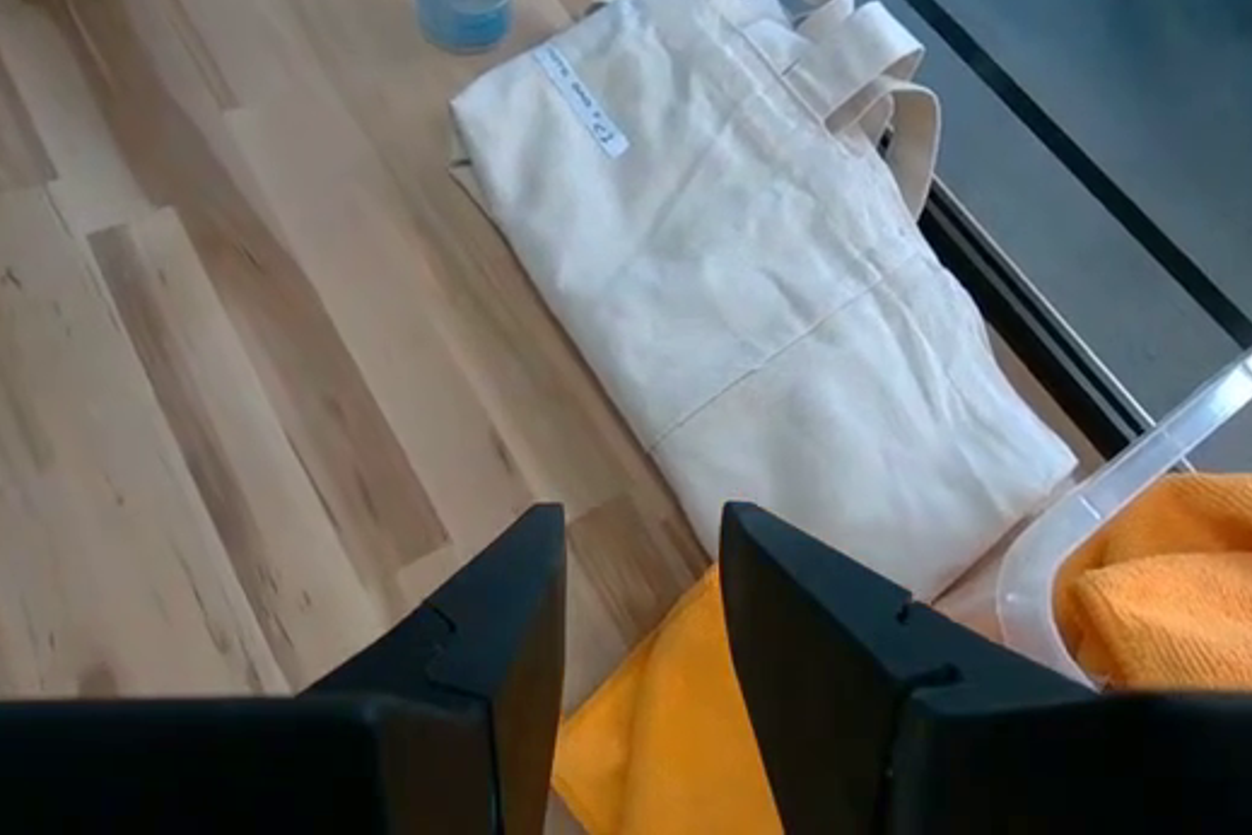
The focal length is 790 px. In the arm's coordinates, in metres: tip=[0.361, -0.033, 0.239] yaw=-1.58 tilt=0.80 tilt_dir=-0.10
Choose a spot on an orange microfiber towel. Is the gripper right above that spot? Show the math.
Orange microfiber towel: at (1195, 594)
Spot straight below the gripper: (549, 691)
Error right in the picture ~ 0.207 m
Error up in the picture ~ 0.021 m
Picture right, in the arm's axes = (cos(yaw), sin(yaw)) = (cos(-1.58), sin(-1.58)) = (-0.009, -1.000)
Picture up, in the arm's axes = (-sin(yaw), cos(yaw)) = (1.000, -0.009)
Move = error right * picture right + error up * picture up = 0.207 * (-0.009, -1.000) + 0.021 * (1.000, -0.009) = (0.019, -0.207) m
Target = tip + move = (0.361, -0.033) + (0.019, -0.207) = (0.380, -0.240) m
Distance to move = sqrt(0.019**2 + (-0.207)**2) = 0.208 m
Lined up (within 0.02 m)? 0.208 >= 0.02, so no
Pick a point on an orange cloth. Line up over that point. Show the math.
Orange cloth: at (657, 763)
Spot straight below the gripper: (549, 691)
Error right in the picture ~ 0.043 m
Error up in the picture ~ -0.029 m
Picture right, in the arm's axes = (cos(yaw), sin(yaw)) = (cos(-1.58), sin(-1.58)) = (-0.009, -1.000)
Picture up, in the arm's axes = (-sin(yaw), cos(yaw)) = (1.000, -0.009)
Move = error right * picture right + error up * picture up = 0.043 * (-0.009, -1.000) + (-0.029) * (1.000, -0.009) = (-0.029, -0.043) m
Target = tip + move = (0.361, -0.033) + (-0.029, -0.043) = (0.332, -0.076) m
Distance to move = sqrt((-0.029)**2 + (-0.043)**2) = 0.052 m
Lined up before the move (within 0.02 m)? 0.052 >= 0.02, so no
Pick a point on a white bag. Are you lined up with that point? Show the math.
White bag: at (686, 184)
Spot straight below the gripper: (549, 691)
Error right in the picture ~ 0.064 m
Error up in the picture ~ 0.242 m
Picture right, in the arm's axes = (cos(yaw), sin(yaw)) = (cos(-1.58), sin(-1.58)) = (-0.009, -1.000)
Picture up, in the arm's axes = (-sin(yaw), cos(yaw)) = (1.000, -0.009)
Move = error right * picture right + error up * picture up = 0.064 * (-0.009, -1.000) + 0.242 * (1.000, -0.009) = (0.241, -0.066) m
Target = tip + move = (0.361, -0.033) + (0.241, -0.066) = (0.602, -0.099) m
Distance to move = sqrt(0.241**2 + (-0.066)**2) = 0.250 m
Lined up (within 0.02 m)? 0.250 >= 0.02, so no
